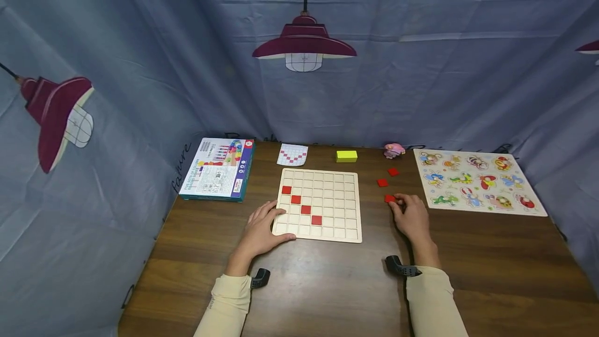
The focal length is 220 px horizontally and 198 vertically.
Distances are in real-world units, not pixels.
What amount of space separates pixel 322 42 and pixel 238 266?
1.731 feet

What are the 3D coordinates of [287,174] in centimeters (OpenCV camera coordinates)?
(-2.1, 2.0, 66.2)

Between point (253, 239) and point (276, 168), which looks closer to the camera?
point (253, 239)

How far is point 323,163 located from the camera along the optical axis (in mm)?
686

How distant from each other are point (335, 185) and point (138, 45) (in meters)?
0.568

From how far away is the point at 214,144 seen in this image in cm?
69.1

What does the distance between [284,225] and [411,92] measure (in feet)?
1.551

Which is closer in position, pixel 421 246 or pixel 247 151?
pixel 421 246

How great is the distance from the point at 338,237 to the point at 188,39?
1.902 ft

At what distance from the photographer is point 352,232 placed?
0.554 m

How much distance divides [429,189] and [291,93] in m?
0.484

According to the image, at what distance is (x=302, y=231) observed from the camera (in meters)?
0.562

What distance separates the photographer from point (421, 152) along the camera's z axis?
0.702 m

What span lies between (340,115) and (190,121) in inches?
17.39

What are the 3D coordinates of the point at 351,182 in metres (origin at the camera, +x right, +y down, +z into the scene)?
(0.165, 0.044, 0.642)

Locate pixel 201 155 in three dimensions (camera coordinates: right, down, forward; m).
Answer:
(-0.285, -0.045, 0.670)

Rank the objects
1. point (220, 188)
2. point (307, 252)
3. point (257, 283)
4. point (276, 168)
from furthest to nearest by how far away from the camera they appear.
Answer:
point (276, 168) > point (220, 188) > point (307, 252) > point (257, 283)

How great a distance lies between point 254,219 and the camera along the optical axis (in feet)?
1.809

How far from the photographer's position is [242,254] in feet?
1.552

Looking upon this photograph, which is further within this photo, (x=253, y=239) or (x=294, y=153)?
(x=294, y=153)

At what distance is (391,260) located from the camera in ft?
1.635

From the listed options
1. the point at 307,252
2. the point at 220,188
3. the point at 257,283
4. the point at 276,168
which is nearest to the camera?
the point at 257,283

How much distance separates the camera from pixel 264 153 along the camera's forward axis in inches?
28.39
